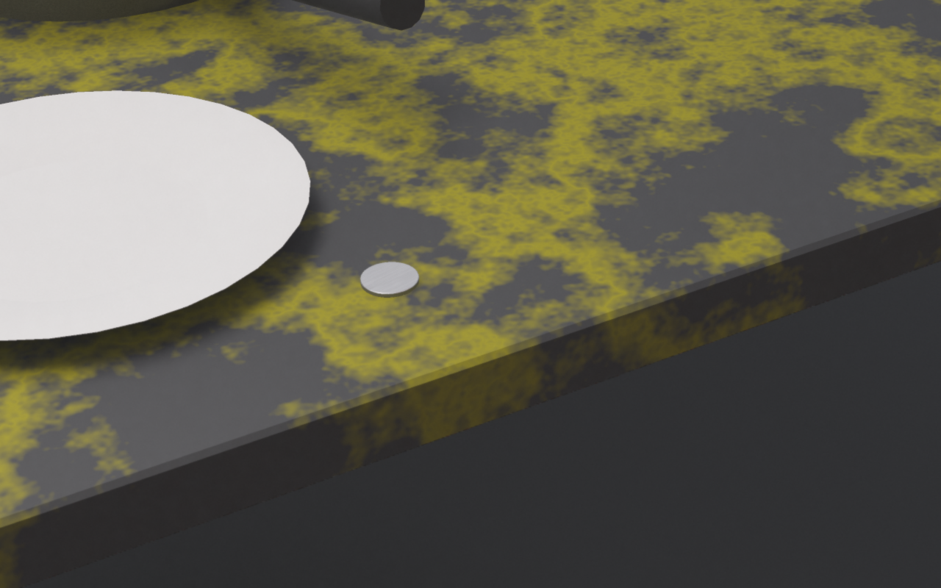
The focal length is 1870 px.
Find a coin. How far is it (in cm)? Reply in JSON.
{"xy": [390, 279], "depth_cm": 69.6}
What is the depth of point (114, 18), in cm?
90.4
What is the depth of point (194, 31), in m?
0.889
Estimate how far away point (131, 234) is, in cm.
72.5
